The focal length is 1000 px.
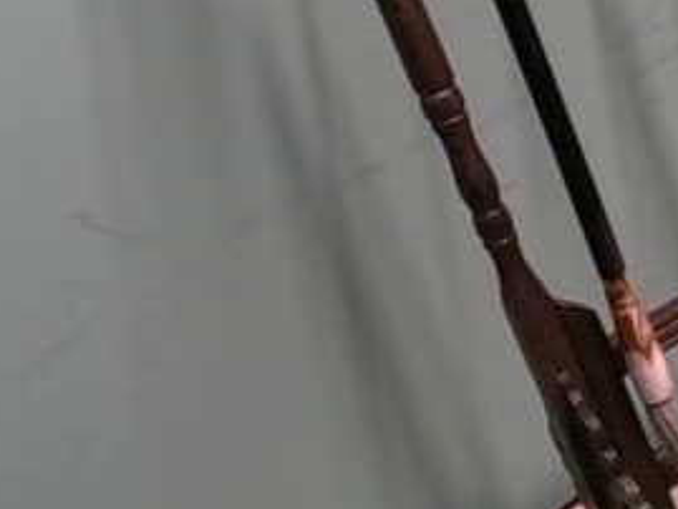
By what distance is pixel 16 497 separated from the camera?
389mm

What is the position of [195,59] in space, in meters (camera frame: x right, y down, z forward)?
(-0.051, -0.070, 0.359)

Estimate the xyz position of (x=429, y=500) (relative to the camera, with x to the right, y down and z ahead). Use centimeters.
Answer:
(3.8, 10.0, 42.0)

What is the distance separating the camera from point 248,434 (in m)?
0.400

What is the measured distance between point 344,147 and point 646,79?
129 mm

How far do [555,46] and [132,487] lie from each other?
9.22 inches

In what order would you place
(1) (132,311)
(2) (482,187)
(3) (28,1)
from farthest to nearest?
1. (1) (132,311)
2. (3) (28,1)
3. (2) (482,187)

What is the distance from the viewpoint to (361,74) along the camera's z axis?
37.1 centimetres

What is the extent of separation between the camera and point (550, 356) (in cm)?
26.8

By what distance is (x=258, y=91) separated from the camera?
36.6 centimetres

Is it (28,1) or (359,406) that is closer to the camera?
(28,1)

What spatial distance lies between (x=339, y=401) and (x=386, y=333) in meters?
0.032

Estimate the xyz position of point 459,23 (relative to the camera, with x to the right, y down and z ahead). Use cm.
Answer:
(4.6, -8.9, 37.3)

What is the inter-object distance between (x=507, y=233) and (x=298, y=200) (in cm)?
13.2

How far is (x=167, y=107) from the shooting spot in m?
0.361

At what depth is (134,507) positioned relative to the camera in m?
0.399

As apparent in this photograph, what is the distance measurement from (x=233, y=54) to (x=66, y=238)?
8.7 cm

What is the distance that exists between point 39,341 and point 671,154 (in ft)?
0.843

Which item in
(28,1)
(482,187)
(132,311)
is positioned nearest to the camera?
(482,187)

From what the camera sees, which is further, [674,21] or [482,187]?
[674,21]

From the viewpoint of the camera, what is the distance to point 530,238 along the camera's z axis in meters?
0.403

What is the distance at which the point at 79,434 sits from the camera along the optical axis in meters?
0.387

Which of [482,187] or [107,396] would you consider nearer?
[482,187]
